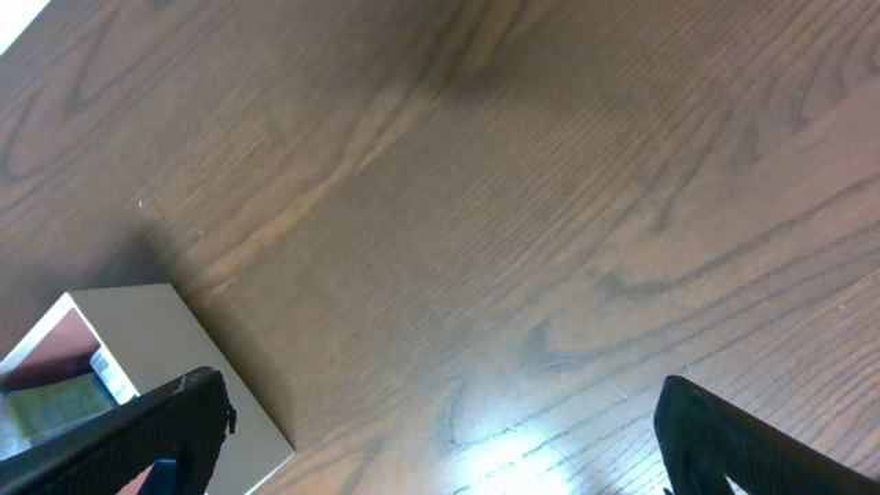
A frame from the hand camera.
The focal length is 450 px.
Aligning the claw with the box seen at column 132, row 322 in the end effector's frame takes 23 centimetres left and 12 centimetres down.
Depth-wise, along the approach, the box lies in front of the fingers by 21 centimetres.
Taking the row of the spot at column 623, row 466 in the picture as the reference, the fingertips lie above it.
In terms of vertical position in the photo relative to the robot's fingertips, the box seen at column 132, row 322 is further up.
